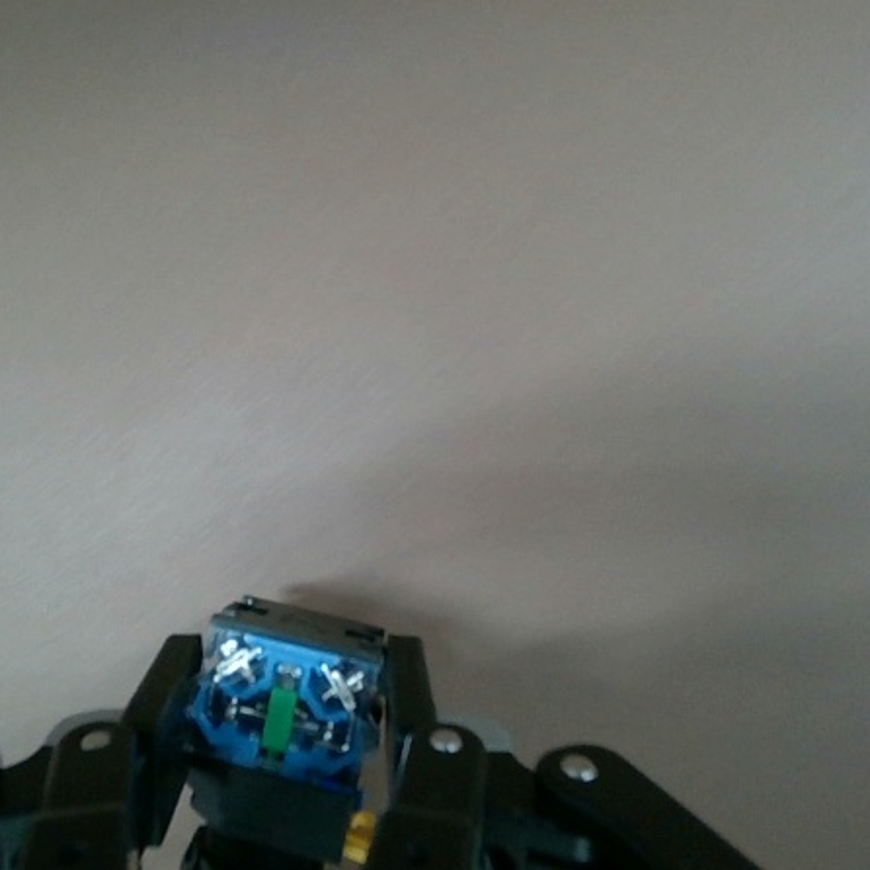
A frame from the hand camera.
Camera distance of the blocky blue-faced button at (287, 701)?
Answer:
139 mm.
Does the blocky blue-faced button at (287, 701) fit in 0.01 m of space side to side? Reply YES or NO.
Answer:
NO.
